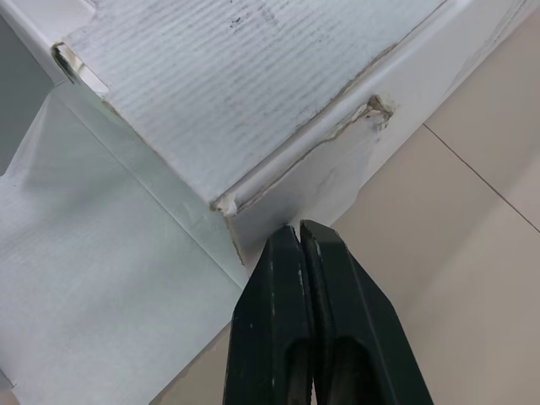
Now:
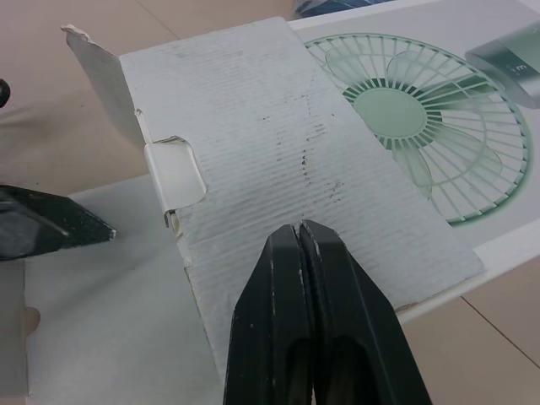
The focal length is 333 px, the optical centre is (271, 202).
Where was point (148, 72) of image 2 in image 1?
out of view
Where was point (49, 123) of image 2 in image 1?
out of view
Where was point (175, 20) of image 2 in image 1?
out of view
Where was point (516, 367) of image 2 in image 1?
[519, 224]
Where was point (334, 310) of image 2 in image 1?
on the gripper
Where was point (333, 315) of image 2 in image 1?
on the gripper
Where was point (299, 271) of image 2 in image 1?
on the gripper
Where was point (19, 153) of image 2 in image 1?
out of view
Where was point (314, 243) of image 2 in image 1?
on the gripper
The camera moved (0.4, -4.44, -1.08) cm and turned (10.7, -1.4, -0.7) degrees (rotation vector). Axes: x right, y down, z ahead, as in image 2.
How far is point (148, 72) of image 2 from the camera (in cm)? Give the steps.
Match in image 1: out of view, so can't triangulate
Depth ≈ 14.3 cm
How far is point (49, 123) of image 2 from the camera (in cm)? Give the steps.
Match in image 1: out of view, so can't triangulate
Depth ≈ 25.0 cm
